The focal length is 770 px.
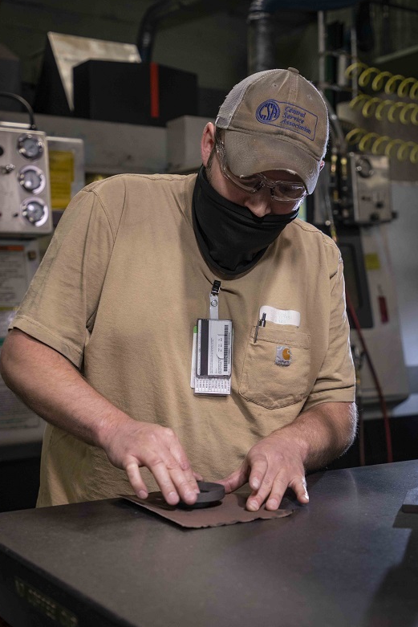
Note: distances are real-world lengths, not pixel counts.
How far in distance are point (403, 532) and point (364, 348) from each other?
8.09 ft

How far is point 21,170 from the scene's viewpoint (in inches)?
98.0

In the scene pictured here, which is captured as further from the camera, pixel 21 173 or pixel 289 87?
pixel 21 173

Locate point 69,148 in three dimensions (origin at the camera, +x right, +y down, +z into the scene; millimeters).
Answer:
(-492, -580, 2712)

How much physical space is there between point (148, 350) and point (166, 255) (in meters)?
0.17

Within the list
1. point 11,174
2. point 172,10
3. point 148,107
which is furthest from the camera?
point 172,10

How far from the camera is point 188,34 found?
619cm

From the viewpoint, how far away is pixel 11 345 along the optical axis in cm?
119

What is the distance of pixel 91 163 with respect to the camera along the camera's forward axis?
3.00 meters

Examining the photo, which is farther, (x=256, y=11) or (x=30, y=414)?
(x=256, y=11)

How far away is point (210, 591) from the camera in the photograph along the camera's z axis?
66 centimetres

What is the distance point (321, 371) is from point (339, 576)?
0.69 meters

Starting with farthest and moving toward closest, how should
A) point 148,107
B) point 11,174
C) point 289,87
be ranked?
point 148,107, point 11,174, point 289,87

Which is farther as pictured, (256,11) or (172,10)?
(172,10)

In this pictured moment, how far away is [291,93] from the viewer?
1.16m

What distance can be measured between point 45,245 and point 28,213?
0.35 m

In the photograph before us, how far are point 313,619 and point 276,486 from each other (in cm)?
41

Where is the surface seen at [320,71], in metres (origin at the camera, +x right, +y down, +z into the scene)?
(0.54, -1.17, 3.72)

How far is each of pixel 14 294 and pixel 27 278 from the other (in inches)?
2.9

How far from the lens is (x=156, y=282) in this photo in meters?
1.27

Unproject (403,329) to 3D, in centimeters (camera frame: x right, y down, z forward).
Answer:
(90, 7, 358)

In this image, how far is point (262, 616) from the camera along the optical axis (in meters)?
0.61

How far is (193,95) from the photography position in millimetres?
3478
